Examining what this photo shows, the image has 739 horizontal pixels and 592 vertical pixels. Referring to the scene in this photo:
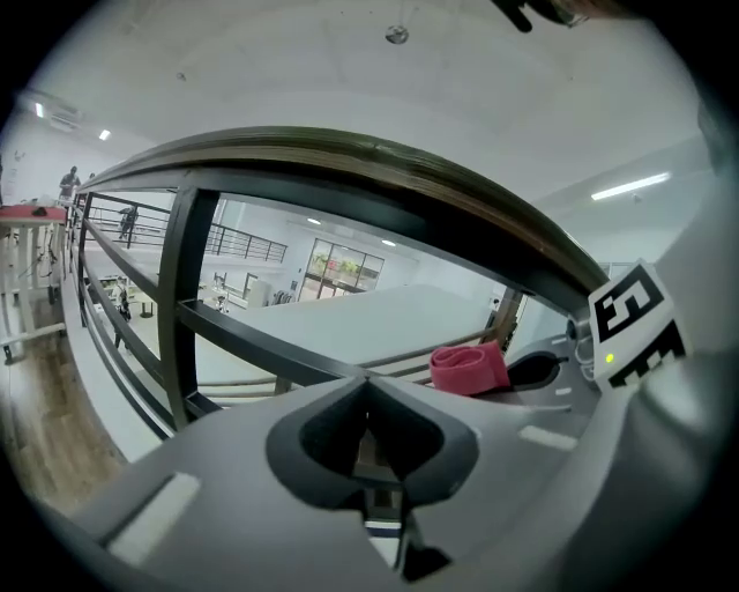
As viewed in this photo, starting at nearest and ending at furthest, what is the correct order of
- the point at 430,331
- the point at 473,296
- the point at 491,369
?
the point at 491,369 → the point at 430,331 → the point at 473,296

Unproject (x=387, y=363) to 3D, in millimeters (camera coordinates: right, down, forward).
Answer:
(183, 595, 1467)

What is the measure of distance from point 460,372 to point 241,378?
227.3 centimetres

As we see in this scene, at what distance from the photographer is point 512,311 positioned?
1292 mm

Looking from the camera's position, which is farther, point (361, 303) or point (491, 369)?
point (361, 303)

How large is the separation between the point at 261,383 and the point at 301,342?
707mm

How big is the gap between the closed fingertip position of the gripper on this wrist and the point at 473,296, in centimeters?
266.0

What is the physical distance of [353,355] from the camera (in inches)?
59.68

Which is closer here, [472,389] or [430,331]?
[472,389]

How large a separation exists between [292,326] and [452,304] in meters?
1.46

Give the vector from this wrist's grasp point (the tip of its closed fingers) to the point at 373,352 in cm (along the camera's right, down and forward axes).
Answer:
(5.4, 44.4, 139.0)

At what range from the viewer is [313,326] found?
5.020ft

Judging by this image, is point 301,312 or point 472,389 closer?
point 472,389

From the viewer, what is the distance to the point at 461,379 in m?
0.13

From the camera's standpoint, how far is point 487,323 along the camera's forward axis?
4.647 feet

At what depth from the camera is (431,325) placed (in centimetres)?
145.1

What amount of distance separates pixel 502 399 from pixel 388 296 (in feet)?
4.46

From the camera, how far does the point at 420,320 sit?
1.46m

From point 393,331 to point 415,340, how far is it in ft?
0.69

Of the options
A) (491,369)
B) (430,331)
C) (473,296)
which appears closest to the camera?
(491,369)

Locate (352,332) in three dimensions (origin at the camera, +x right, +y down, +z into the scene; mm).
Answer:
(-121, 321, 1505)

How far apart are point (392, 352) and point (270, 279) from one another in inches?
281.87

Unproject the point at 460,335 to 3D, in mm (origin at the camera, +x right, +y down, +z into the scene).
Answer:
(840, 359, 1436)

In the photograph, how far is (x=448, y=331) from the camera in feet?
4.73

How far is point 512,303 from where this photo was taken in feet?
4.22

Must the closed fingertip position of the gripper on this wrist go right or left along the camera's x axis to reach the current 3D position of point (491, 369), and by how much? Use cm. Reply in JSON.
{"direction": "right", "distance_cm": 10.1}
